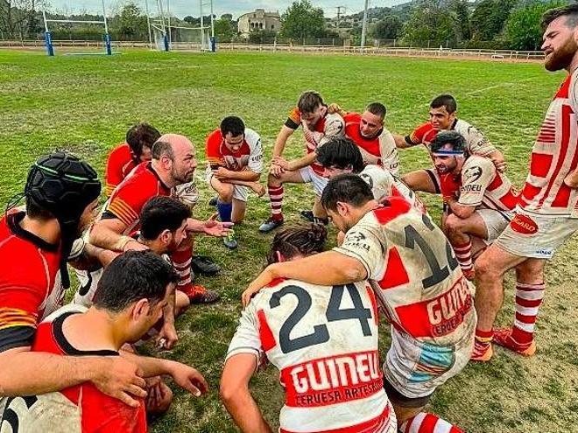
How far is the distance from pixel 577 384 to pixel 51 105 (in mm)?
15737

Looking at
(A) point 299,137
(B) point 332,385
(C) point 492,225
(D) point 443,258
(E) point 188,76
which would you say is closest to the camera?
(B) point 332,385

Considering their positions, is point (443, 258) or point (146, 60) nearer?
point (443, 258)

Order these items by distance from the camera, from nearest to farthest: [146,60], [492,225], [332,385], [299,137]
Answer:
1. [332,385]
2. [492,225]
3. [299,137]
4. [146,60]

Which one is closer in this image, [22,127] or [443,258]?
[443,258]

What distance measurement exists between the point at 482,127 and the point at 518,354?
9852 millimetres

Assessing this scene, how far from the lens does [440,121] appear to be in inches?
229

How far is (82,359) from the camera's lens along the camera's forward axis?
180 centimetres

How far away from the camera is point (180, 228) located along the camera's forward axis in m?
3.52

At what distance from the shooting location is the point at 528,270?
374cm

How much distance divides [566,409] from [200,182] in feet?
20.0

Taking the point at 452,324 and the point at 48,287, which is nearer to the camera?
the point at 48,287

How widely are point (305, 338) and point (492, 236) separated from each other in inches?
132

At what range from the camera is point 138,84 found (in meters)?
20.4

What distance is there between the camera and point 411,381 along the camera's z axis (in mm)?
2746

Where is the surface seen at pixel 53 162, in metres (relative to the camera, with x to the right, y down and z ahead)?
(-1.22, -0.28, 2.22)

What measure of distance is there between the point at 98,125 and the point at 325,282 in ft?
36.5

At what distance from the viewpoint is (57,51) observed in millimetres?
48094

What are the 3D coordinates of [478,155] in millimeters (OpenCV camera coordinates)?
(2190, -710, 5163)

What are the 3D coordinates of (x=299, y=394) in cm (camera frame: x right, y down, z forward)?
(5, 86, 211)

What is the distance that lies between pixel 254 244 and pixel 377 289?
328 centimetres

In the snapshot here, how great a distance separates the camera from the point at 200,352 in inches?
146

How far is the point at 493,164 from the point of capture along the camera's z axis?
4.59m
